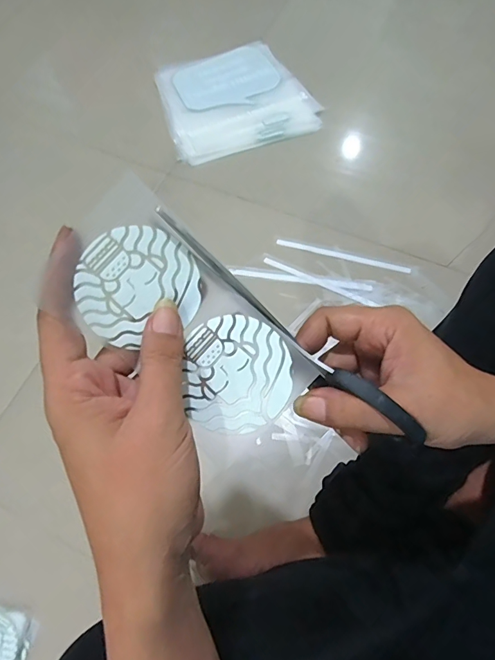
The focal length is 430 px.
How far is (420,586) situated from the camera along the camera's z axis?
43.6cm

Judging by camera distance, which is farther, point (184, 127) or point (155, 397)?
point (184, 127)

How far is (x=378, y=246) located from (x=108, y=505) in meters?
0.638

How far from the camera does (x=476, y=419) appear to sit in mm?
261

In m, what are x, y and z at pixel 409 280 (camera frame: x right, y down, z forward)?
(0.259, -0.079, 0.694)

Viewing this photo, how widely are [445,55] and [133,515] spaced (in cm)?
122.9

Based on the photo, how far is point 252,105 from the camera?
2.772ft

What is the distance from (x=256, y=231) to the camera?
72.6 centimetres

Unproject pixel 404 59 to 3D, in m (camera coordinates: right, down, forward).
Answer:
(0.412, -0.708, 1.134)

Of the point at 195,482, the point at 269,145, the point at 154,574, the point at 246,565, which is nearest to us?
the point at 154,574

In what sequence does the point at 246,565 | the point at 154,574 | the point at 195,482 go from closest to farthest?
the point at 154,574
the point at 195,482
the point at 246,565

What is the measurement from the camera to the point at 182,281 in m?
0.251

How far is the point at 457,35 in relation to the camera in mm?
967

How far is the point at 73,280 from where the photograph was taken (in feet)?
0.756

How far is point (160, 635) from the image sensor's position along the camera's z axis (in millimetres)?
201

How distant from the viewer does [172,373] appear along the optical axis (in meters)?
0.229

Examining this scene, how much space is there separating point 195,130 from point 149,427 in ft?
2.489

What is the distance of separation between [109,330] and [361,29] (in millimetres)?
1282

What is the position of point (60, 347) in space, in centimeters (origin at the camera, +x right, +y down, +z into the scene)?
(-9.5, 0.9, 22.1)

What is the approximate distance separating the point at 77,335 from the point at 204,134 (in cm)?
70.2

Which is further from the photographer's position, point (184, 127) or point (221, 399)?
point (184, 127)

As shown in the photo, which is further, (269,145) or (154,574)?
(269,145)

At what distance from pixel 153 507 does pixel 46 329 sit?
0.103 m
